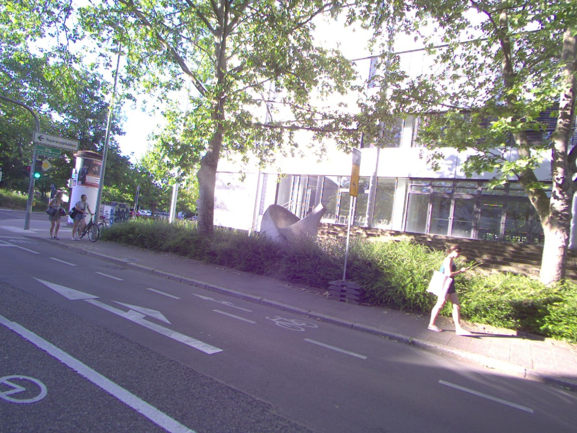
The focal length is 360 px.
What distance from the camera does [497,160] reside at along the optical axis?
25.0 feet

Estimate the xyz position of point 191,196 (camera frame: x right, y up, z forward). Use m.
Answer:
(-15.75, 3.04, 57.85)

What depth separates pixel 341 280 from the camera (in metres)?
8.80

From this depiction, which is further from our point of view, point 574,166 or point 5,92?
point 5,92

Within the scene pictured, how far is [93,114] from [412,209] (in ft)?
114

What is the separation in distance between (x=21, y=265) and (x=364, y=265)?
796 cm

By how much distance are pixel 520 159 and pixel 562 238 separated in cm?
171

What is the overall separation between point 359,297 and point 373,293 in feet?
1.44

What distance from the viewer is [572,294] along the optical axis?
685cm

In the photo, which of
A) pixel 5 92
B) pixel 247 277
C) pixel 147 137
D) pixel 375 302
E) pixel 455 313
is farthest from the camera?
pixel 5 92

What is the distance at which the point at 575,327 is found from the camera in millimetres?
6430

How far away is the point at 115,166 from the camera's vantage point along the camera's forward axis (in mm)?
40726

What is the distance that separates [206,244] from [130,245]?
154 inches

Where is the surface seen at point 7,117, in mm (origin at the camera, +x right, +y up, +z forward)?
(-26742, 9022, 34194)

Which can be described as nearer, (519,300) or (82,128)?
(519,300)

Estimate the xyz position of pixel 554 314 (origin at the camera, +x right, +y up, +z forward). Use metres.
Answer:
(4.96, -1.75, 6.58)

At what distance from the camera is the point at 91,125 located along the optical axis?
40.0 metres

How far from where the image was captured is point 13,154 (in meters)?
38.8

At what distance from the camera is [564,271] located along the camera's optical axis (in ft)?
23.2

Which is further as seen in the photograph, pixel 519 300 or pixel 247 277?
pixel 247 277

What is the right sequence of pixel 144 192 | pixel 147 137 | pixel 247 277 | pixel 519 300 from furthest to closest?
pixel 144 192, pixel 147 137, pixel 247 277, pixel 519 300

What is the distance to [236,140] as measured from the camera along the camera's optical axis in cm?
1515

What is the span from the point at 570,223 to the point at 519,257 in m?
7.32
